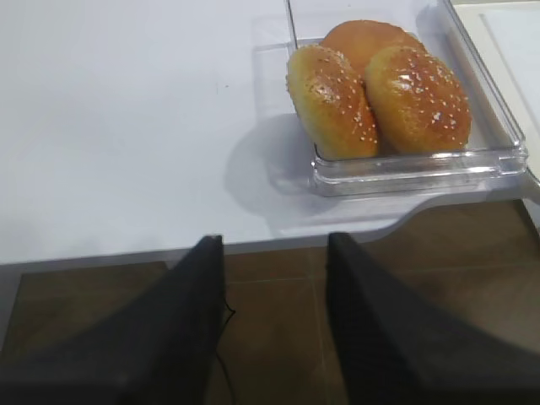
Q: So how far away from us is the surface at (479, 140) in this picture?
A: 0.316 m
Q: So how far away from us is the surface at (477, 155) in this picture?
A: 0.260 m
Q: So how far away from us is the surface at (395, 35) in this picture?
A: 0.360 m
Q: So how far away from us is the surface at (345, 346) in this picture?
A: 0.100 m
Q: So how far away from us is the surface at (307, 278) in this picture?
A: 1.145 m
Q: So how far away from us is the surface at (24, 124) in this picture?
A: 0.342 m
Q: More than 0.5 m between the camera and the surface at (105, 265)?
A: no
